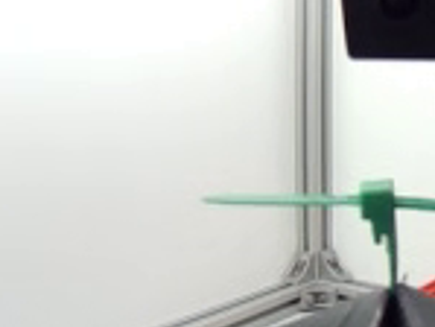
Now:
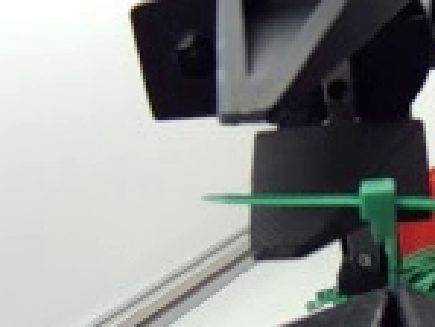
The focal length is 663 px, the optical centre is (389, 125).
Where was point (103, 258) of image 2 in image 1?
[93, 297]
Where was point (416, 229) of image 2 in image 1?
out of view
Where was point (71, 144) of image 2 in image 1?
[84, 182]
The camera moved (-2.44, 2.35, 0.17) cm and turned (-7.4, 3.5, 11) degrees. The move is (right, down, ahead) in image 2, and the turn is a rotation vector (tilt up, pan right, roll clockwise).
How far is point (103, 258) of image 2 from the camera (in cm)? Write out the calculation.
Match in image 1: (93, 297)
Lens distortion: too large to triangulate
Depth by eye ≈ 70.0 cm
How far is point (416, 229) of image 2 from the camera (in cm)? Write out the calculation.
Match in image 1: out of view, so can't triangulate
Depth by eye ≈ 65.9 cm
